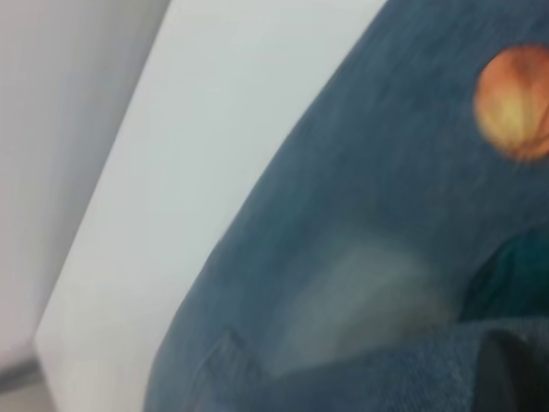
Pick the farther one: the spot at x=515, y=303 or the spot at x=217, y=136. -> The spot at x=217, y=136
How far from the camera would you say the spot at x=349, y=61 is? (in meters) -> 0.260 meters
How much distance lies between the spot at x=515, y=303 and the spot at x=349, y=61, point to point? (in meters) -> 0.110 meters
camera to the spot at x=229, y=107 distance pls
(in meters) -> 0.343 meters
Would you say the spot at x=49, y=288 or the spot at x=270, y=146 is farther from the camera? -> The spot at x=49, y=288
